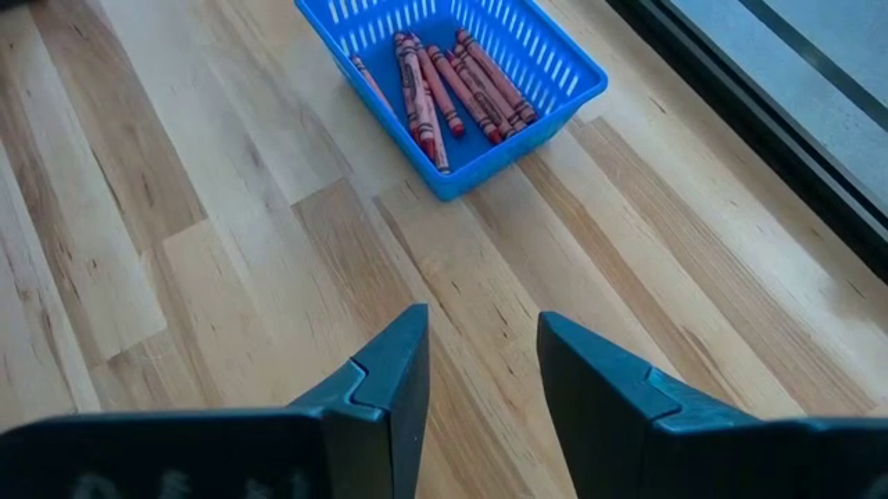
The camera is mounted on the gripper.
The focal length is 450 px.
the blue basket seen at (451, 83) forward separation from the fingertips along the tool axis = 0.22 metres
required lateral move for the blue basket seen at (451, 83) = left
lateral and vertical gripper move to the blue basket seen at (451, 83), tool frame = left by 0.01 metres, up by 0.05 metres
